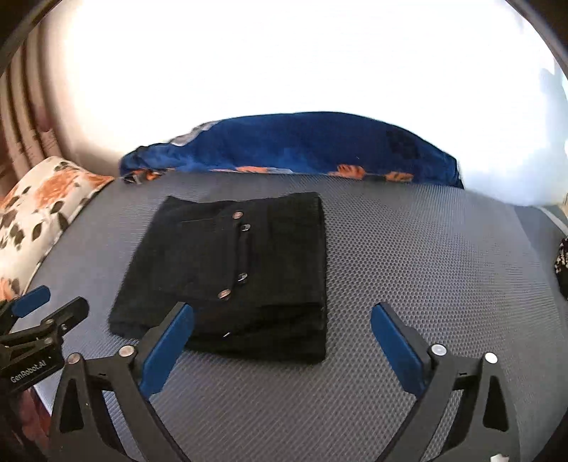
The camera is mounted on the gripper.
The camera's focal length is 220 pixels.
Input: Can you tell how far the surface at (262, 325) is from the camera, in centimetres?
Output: About 17.8 centimetres.
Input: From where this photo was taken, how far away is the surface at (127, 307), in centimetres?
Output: About 21.2 centimetres.
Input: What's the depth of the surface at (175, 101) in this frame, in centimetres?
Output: About 41.2 centimetres.
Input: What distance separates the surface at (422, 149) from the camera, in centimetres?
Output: About 33.2 centimetres.
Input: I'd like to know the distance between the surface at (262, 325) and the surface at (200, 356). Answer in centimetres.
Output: About 8.5 centimetres.
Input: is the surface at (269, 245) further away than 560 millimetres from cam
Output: No.
